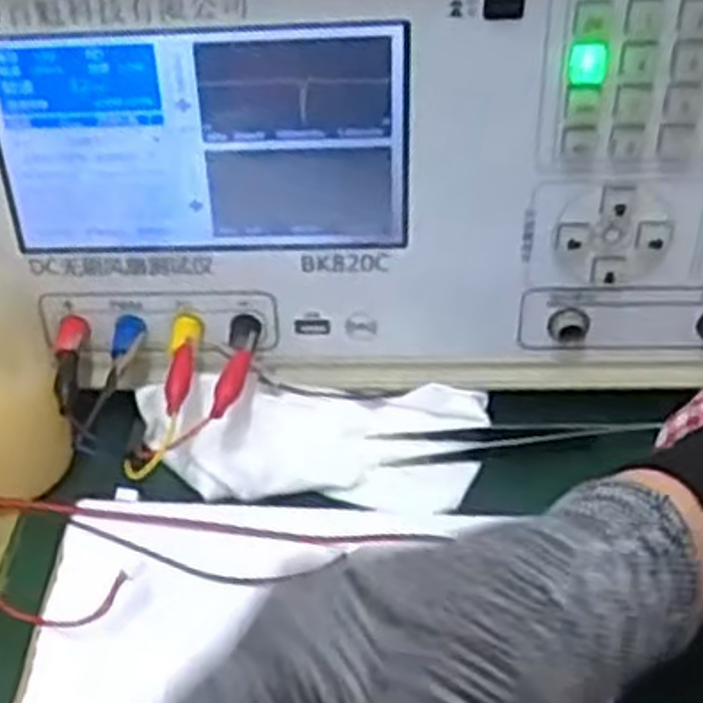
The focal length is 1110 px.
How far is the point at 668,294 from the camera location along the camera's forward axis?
458 mm

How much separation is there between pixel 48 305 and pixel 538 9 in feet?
0.746

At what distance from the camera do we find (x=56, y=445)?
17.12 inches

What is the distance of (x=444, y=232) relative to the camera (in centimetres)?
50.3

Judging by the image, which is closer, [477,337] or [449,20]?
[449,20]

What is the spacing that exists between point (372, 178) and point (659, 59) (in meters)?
0.108

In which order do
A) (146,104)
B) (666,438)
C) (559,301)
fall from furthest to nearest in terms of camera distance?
(559,301) > (146,104) > (666,438)

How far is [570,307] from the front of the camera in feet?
1.517

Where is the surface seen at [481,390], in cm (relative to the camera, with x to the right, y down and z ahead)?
(5.5, 1.7, 47.5)

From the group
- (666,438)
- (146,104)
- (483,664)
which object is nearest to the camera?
(483,664)

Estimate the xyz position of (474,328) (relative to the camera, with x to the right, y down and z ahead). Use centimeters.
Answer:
(5.9, -1.1, 55.1)

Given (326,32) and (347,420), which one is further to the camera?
(347,420)

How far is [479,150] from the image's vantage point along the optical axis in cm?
46.2

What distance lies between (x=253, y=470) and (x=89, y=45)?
17.2cm

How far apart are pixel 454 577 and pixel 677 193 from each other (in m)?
0.225

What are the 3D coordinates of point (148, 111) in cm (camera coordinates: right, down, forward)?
(-7.6, -9.0, 41.9)

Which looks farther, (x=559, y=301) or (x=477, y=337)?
(x=477, y=337)

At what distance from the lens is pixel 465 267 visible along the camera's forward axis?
0.522 metres

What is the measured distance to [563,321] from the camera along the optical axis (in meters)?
0.466

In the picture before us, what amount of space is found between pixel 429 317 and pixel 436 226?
0.194ft

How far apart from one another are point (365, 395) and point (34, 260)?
0.150m

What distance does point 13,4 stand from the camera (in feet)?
1.294

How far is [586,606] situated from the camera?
0.260m
